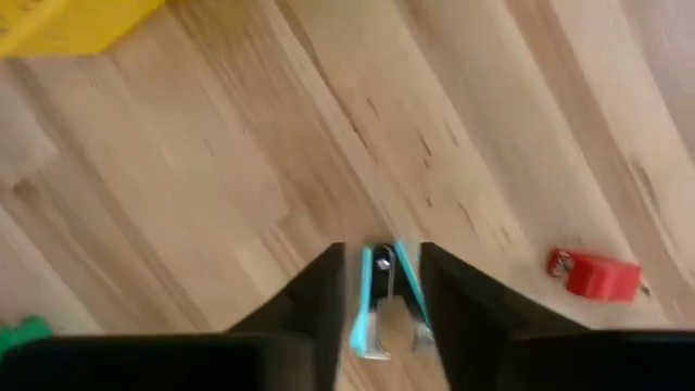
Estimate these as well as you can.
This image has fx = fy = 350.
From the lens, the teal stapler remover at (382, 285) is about 7 inches away.
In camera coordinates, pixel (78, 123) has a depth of 7 inches.
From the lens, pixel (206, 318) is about 7 inches away.
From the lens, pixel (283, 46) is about 6 inches away.
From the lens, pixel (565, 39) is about 6 inches away.
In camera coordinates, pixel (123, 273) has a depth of 7 inches.
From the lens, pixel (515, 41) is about 6 inches away.
